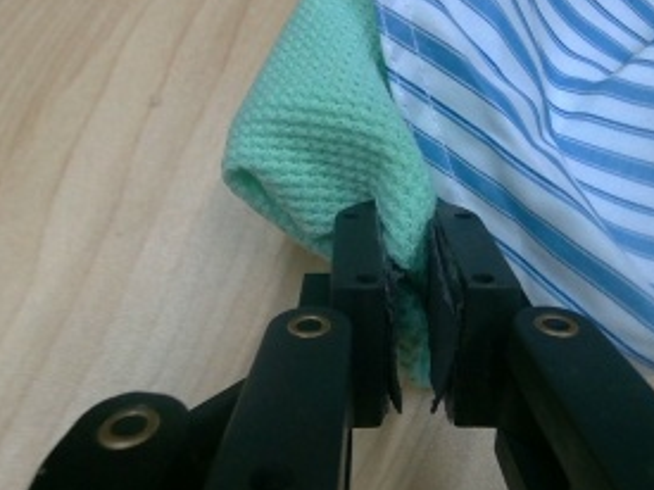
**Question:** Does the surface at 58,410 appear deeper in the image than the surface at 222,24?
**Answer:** no

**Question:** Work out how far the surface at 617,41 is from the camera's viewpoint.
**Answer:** roughly 12.3 cm

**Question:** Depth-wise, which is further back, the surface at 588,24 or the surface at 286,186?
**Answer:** the surface at 588,24

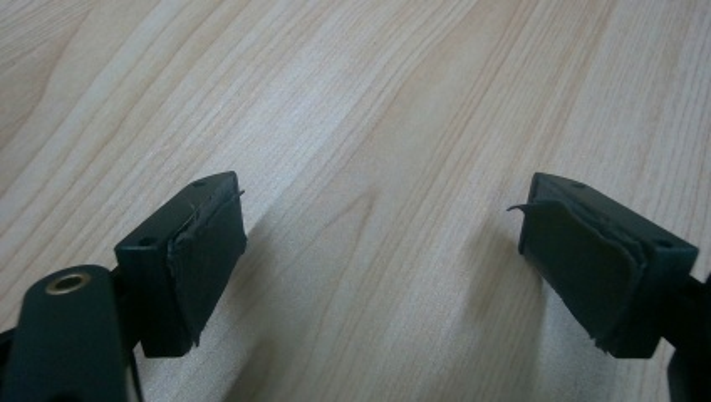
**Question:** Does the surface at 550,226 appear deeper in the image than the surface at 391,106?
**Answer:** no

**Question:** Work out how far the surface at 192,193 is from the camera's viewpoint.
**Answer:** roughly 7.8 cm

